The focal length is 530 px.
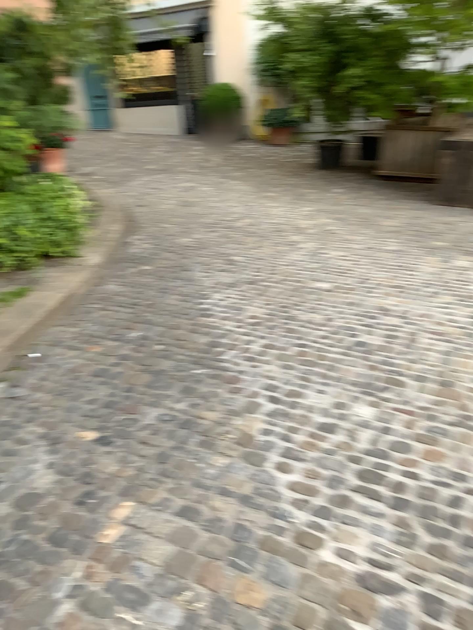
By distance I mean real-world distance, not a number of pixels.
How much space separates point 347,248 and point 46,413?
3.10 metres

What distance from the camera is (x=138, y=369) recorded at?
3.03 metres

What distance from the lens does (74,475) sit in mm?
2227

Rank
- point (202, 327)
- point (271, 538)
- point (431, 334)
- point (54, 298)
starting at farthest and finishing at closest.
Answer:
point (54, 298) > point (202, 327) > point (431, 334) > point (271, 538)

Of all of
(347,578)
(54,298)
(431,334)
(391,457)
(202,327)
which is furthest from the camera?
(54,298)

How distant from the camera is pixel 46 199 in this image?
4.43 m

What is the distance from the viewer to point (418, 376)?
280cm

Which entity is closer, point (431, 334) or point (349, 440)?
point (349, 440)

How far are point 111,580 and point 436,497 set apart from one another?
122 cm

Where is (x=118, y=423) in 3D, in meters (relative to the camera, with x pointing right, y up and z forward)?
(-0.58, -0.53, 2.55)

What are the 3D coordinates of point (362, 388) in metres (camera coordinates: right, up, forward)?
(0.64, -0.39, 2.70)

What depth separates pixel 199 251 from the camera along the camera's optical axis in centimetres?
487

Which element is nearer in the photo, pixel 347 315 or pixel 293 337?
pixel 293 337

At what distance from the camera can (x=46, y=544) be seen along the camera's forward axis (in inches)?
74.6

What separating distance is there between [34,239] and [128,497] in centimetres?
271

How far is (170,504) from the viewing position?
2021 mm

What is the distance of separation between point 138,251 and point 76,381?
7.23 feet

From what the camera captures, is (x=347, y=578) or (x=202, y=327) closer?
(x=347, y=578)

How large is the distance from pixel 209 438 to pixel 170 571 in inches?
28.1

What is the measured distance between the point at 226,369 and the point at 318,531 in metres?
1.22

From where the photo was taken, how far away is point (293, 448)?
230 centimetres

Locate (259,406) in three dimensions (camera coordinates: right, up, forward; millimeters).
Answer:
(105, -460, 2604)

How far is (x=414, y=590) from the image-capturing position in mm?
1643
